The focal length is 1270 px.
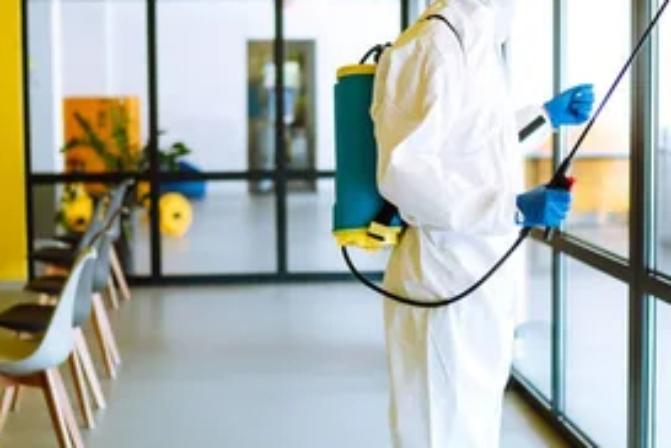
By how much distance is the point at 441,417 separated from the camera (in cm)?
302

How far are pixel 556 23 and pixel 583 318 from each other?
1448 mm

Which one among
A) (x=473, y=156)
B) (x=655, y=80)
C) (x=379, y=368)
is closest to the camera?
(x=473, y=156)

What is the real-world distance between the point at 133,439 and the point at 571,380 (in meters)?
1.83

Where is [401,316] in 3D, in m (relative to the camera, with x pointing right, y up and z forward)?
(0.16, -0.22, 3.07)

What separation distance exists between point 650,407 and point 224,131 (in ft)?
18.9

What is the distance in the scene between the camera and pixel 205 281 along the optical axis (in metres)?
9.28

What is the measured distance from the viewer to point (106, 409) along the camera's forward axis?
18.4 feet

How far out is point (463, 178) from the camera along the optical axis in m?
2.92

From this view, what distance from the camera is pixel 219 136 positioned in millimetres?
9428

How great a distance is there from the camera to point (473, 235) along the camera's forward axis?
9.78ft

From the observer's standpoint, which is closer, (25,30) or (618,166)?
(618,166)

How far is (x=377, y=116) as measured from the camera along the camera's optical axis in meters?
3.00

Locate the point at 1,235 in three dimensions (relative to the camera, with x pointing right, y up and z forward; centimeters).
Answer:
(-238, -8, 912)

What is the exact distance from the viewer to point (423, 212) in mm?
2928

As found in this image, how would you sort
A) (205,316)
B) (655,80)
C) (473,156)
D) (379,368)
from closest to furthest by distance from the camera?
(473,156), (655,80), (379,368), (205,316)

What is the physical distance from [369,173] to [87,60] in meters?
6.55

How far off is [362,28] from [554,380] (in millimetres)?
4865

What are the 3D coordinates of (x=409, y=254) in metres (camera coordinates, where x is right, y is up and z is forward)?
(0.18, -0.07, 3.03)

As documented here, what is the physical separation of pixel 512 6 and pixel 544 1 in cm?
269

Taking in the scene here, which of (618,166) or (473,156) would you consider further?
(618,166)

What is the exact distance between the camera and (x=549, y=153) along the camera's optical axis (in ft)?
21.3

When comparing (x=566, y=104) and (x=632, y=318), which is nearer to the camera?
(x=566, y=104)
